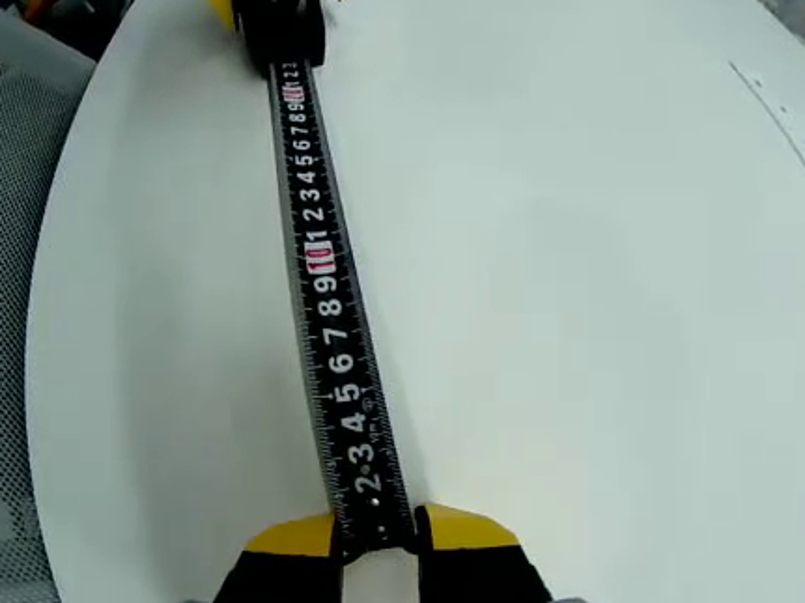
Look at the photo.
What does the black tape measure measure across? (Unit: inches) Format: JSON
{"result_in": 0.9}

